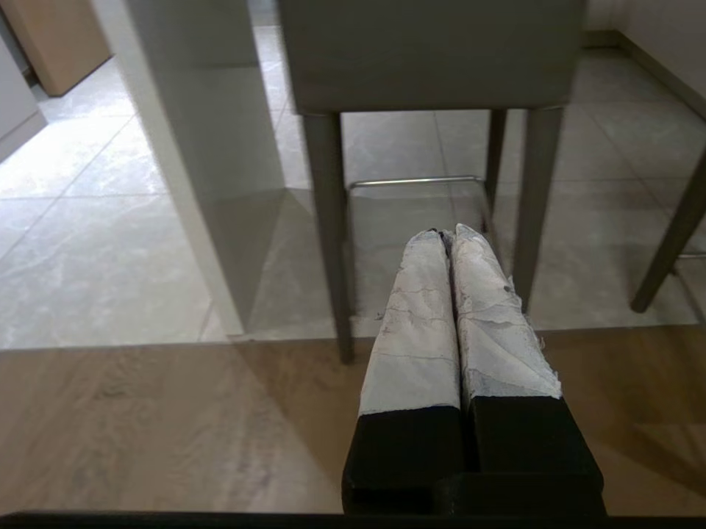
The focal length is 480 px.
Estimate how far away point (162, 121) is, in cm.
70.9
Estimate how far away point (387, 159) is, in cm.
163.0
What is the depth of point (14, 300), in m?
1.14
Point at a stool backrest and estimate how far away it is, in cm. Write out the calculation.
Location: (383, 54)
Endpoints: (287, 56), (576, 56)
Span in the image = 576 - 287 = 289 px
True span: about 36.3 cm
Depth = focal length * true span / span in the image = 480 * 36.3 / 289 = 60.3 cm
